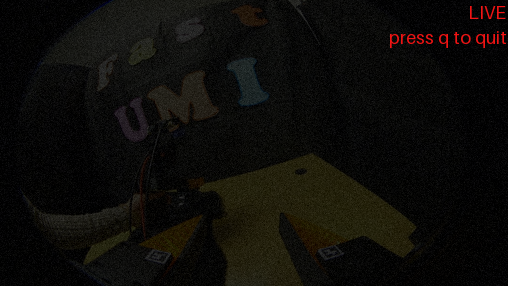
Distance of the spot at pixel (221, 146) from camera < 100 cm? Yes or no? yes
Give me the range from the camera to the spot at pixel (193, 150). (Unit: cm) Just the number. 79.8
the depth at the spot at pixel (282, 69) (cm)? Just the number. 73.0
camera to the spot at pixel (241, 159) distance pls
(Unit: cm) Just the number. 81.4
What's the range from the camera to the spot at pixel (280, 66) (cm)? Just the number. 72.7
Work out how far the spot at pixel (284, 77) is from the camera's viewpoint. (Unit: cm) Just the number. 73.9
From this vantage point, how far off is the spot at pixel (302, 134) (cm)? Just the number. 79.9
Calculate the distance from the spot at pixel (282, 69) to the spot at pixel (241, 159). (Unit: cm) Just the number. 58.2
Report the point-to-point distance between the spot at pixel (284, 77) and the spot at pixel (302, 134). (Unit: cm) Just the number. 35.1
